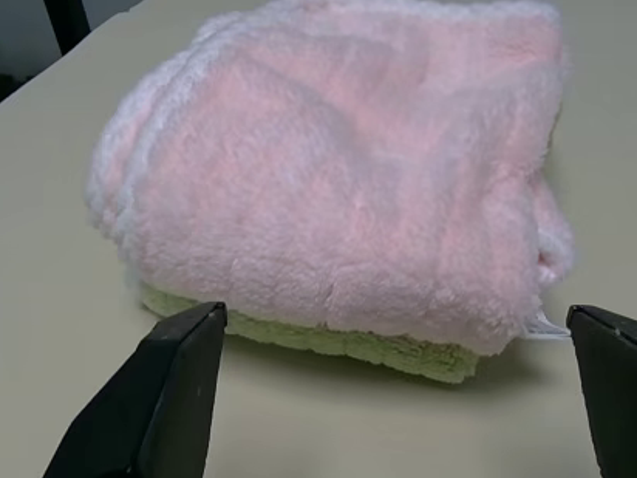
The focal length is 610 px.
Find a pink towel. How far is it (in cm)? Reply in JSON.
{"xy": [328, 166], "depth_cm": 16.2}
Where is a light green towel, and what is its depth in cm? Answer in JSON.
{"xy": [449, 364], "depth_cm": 18.8}
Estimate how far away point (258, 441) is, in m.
0.188
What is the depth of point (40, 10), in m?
1.728
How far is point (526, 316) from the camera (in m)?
0.153
